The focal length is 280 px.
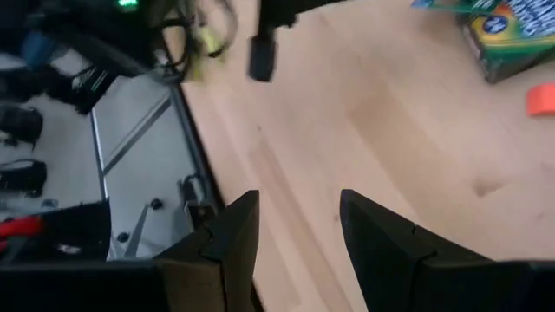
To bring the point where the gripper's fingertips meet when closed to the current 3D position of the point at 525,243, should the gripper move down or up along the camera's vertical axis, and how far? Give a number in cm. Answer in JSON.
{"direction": "down", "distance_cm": 4.5}

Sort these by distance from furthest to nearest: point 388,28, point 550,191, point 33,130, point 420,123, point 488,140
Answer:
1. point 33,130
2. point 388,28
3. point 420,123
4. point 488,140
5. point 550,191

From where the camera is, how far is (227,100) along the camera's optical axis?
0.397 m

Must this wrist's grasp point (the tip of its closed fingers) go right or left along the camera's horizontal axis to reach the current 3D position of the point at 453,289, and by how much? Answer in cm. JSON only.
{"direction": "right", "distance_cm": 2.0}

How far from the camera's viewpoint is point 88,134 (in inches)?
98.81

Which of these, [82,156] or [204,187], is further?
[82,156]

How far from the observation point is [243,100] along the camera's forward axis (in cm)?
38.0

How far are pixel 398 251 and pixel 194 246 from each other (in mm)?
47

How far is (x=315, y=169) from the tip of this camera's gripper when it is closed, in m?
0.193

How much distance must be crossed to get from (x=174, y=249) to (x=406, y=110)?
25.2 centimetres

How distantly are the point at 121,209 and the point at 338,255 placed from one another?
2.079m

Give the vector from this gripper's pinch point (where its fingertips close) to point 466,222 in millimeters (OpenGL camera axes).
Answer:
(138, -35, -108)

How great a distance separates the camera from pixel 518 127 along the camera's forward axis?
0.212 metres

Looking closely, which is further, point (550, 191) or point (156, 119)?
point (156, 119)

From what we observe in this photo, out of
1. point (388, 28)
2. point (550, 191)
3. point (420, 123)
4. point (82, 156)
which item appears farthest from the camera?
point (82, 156)

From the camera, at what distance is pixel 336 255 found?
269mm

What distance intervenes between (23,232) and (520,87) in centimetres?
138.9

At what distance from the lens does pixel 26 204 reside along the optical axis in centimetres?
264.7

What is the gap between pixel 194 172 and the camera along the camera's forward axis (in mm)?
396

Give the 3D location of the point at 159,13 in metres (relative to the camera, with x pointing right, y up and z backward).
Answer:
(-0.079, 0.096, -0.192)

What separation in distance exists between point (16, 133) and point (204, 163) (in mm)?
3708

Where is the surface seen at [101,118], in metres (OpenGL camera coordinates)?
(-1.526, 0.311, -2.449)

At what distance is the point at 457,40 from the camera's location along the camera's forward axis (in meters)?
0.248

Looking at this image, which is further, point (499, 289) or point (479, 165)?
point (479, 165)

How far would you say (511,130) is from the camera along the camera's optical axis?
214 mm

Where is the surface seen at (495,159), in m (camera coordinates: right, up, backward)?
(0.170, -0.004, -0.216)

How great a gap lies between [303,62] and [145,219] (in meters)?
1.785
